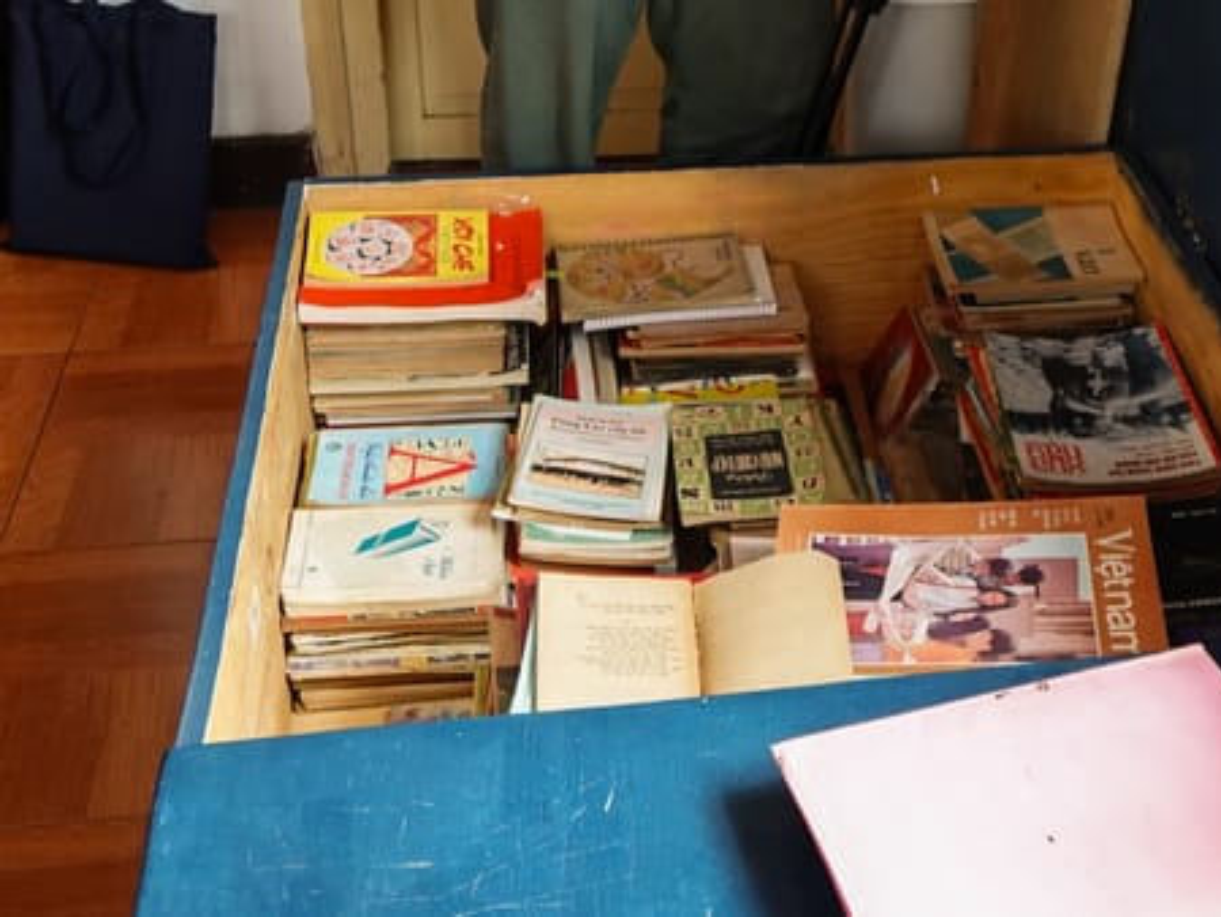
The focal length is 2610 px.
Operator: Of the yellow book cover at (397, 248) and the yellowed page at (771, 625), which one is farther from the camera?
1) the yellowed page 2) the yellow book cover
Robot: 2) the yellow book cover
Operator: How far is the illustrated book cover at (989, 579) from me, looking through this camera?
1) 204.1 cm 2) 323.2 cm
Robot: 1) 204.1 cm
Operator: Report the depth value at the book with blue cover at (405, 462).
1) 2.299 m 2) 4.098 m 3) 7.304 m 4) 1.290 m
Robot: 1) 2.299 m
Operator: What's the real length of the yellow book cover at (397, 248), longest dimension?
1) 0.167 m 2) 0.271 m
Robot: 1) 0.167 m
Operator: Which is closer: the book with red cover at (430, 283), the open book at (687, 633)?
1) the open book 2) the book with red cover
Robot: 1) the open book
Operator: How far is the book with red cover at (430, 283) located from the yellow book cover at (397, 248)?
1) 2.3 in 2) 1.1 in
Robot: 1) 2.3 in
